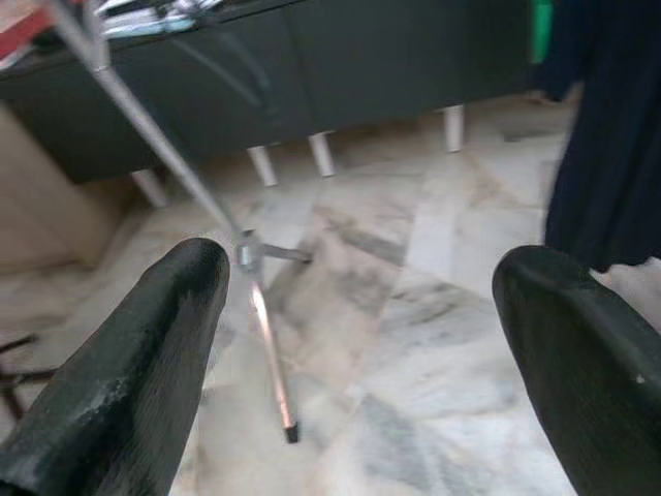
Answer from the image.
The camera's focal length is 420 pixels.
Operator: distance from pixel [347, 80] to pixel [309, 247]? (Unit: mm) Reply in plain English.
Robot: The direct distance between pixel [347, 80] and pixel [309, 247] works out to 416 mm.
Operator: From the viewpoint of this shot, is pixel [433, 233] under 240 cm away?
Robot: Yes.
